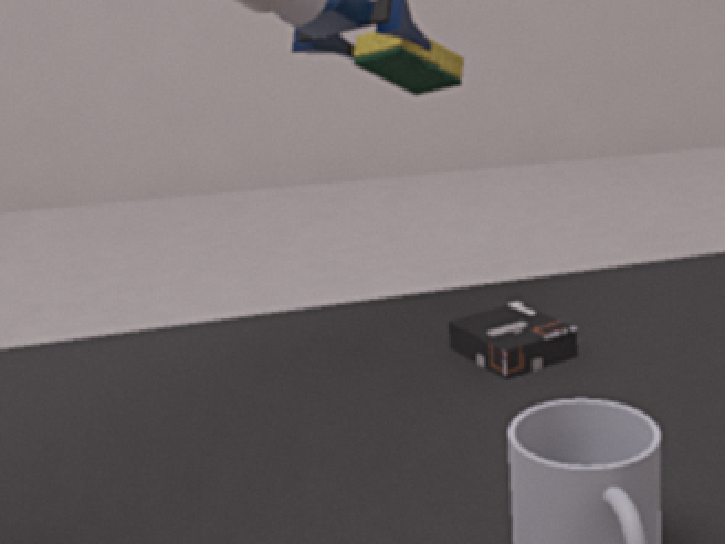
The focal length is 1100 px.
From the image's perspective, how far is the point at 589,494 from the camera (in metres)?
0.582

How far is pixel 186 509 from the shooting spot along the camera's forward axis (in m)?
0.738

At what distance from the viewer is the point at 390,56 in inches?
36.70

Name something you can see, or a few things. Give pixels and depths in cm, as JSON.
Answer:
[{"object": "box", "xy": [513, 339], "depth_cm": 90.0}, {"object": "mug", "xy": [586, 505], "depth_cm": 58.4}, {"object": "sponge", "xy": [410, 63], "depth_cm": 94.2}]

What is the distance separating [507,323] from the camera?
3.060 feet

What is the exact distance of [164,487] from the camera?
0.768 metres

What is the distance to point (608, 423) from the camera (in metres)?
0.649
